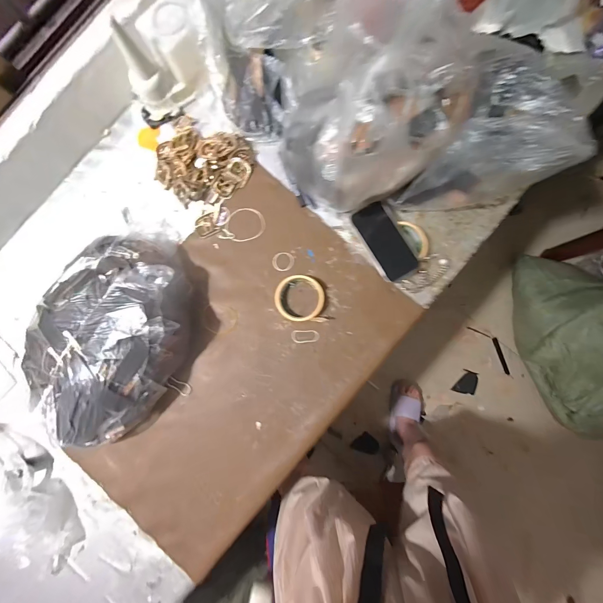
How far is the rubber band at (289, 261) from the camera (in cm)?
63.3
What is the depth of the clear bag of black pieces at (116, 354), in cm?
57.7
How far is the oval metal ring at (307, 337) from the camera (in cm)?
61.1
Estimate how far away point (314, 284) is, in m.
0.595
